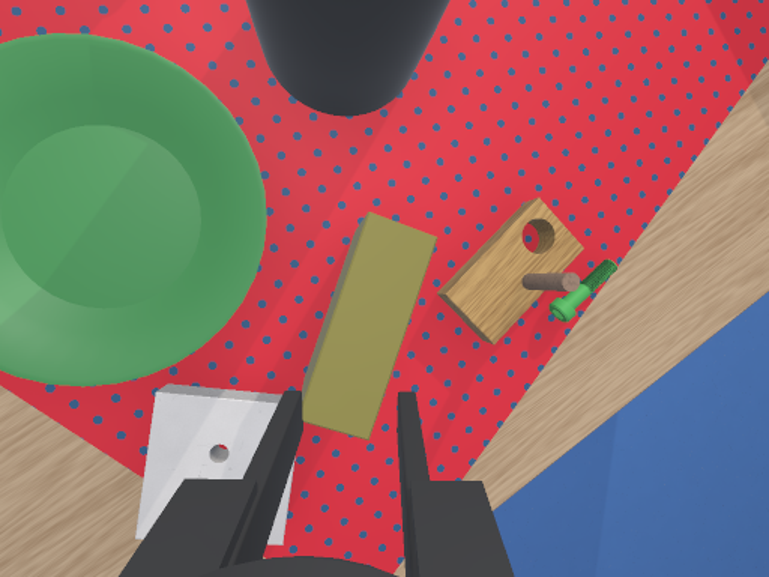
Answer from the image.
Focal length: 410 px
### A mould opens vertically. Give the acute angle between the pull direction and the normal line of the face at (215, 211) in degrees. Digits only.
25

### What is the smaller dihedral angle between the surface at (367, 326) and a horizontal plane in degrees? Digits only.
0

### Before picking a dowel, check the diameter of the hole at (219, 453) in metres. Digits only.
0.010

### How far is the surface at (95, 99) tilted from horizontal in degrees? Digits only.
25

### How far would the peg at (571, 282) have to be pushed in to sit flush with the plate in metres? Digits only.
0.041

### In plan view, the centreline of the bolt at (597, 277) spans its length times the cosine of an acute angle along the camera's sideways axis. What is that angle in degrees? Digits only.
41

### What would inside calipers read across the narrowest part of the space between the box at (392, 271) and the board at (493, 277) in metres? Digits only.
0.028

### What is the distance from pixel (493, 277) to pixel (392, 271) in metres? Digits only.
0.089

